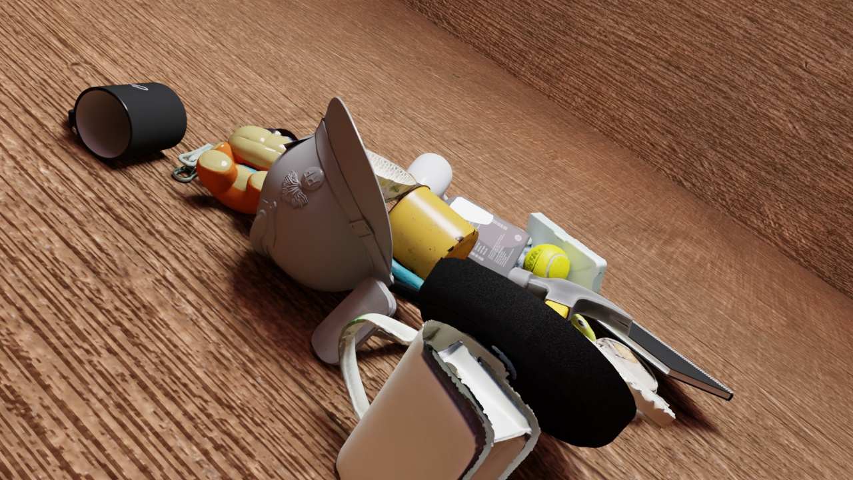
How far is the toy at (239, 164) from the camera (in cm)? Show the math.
Endpoints: (281, 129), (237, 211)
True size ≈ 11.3 cm
Apparent size = √((281 - 237)² + (211 - 129)²) = 93 px
Focal length ≈ 610 px
Distance = focal length × true size / apparent size = 610 × 11.3 / 93 = 74.1 cm
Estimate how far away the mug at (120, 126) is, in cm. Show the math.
Endpoints: (70, 123), (186, 114)
True size ≈ 13.1 cm
Apparent size = √((186 - 70)² + (123 - 114)²) = 116 px
Distance = focal length × true size / apparent size = 610 × 13.1 / 116 = 68.9 cm
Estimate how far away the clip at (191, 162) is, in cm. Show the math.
Endpoints: (207, 143), (184, 183)
True size ≈ 5.5 cm
Apparent size = √((207 - 184)² + (183 - 143)²) = 46 px
Distance = focal length × true size / apparent size = 610 × 5.5 / 46 = 72.9 cm
